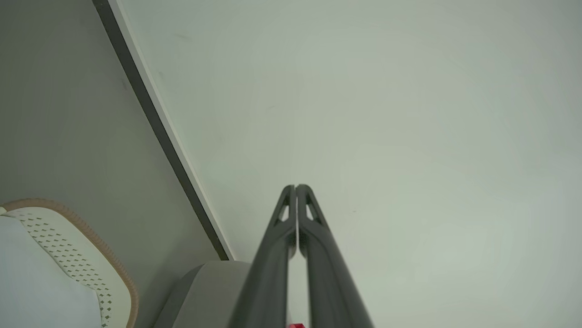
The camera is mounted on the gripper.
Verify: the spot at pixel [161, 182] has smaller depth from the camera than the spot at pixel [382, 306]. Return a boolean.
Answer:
true
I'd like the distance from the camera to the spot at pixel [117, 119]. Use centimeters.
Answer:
56.1
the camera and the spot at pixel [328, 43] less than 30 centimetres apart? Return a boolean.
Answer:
false
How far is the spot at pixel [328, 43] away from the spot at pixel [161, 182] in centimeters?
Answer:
63.1
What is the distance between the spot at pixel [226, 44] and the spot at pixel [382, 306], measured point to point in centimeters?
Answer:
128.4
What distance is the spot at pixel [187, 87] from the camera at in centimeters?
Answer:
60.8
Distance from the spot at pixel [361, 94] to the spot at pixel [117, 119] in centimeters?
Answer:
64.1
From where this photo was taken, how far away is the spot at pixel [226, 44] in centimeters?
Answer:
54.5
